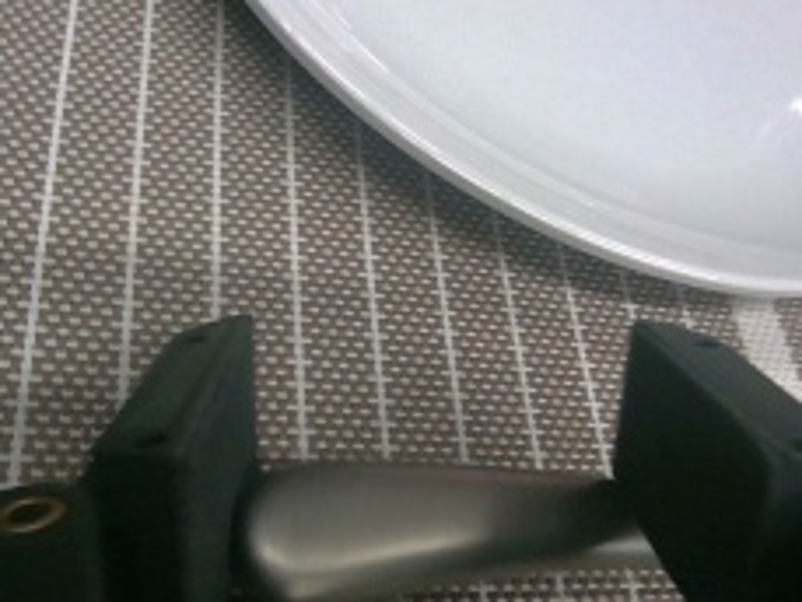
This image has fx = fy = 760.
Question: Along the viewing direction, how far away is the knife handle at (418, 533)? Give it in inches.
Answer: About 3.4 inches.

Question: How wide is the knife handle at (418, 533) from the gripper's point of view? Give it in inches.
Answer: Around 0.5 inches, I'd say.

